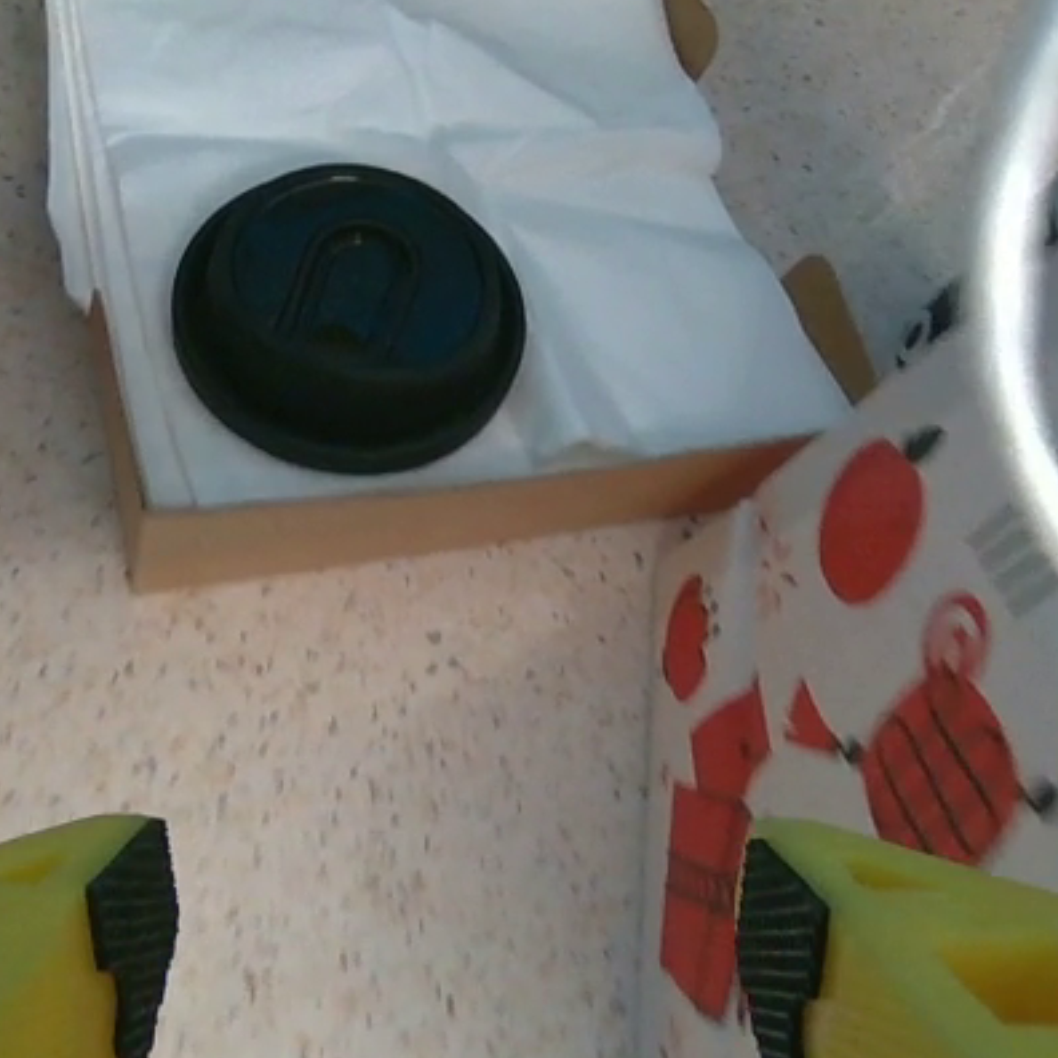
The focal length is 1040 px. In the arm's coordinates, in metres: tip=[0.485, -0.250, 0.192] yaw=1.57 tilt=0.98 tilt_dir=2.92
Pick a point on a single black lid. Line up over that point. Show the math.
Single black lid: pixel (348, 316)
Going straight down, the gripper lands at: (216, 960)
Offset right in the picture ≈ 0.010 m
Offset up in the picture ≈ 0.140 m
Picture right, in the arm's axes = (cos(yaw), sin(yaw)) = (cos(1.57), sin(1.57)) = (0.001, 1.000)
Picture up, in the arm's axes = (-sin(yaw), cos(yaw)) = (-1.000, 0.001)
Move = offset right × picture right + offset up × picture up = 0.010 × (0.001, 1.000) + 0.140 × (-1.000, 0.001) = (-0.140, 0.010) m
New position = tip + move = (0.485, -0.250) + (-0.140, 0.010) = (0.345, -0.240) m
Length of the move = √((-0.140)² + 0.010²) = 0.140 m
Already lined up (within 0.02 m)? 0.140 ≥ 0.02, so no
